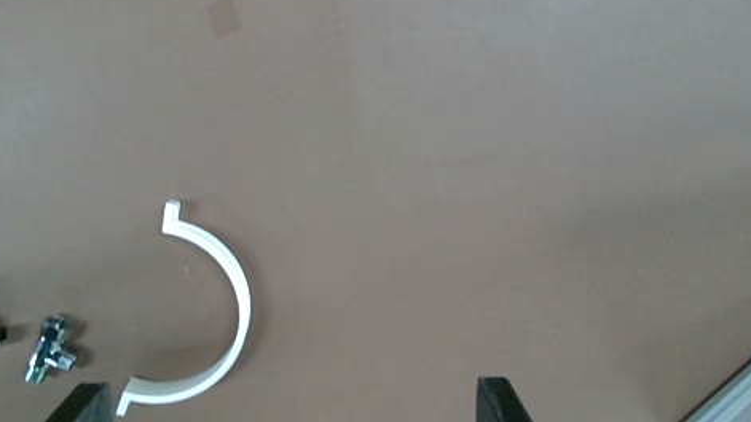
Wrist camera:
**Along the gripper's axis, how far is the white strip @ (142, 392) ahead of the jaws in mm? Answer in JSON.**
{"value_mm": 363}

